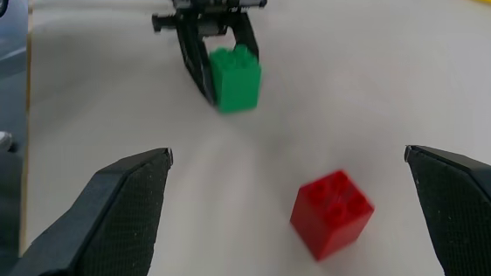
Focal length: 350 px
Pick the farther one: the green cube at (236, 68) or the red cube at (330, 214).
the green cube

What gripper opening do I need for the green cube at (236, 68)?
0.035 metres

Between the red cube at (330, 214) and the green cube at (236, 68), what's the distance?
0.127 metres

